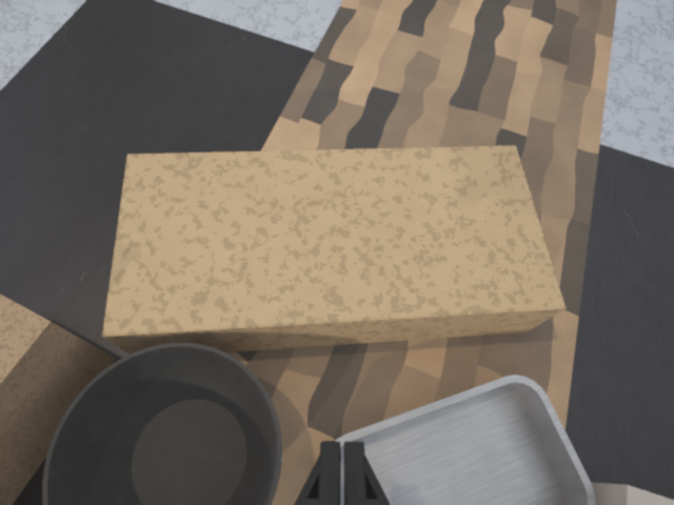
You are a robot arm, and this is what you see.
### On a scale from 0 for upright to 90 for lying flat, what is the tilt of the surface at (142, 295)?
about 90 degrees

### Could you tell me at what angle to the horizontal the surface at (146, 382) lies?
about 64 degrees

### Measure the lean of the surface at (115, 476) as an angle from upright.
about 38 degrees

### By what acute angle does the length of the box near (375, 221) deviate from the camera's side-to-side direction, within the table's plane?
about 5 degrees

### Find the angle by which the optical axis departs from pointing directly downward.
about 25 degrees

